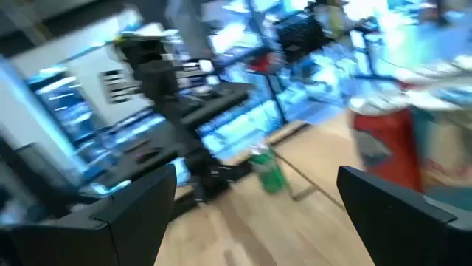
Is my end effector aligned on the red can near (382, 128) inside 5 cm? no
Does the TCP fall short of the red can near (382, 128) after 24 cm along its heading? no
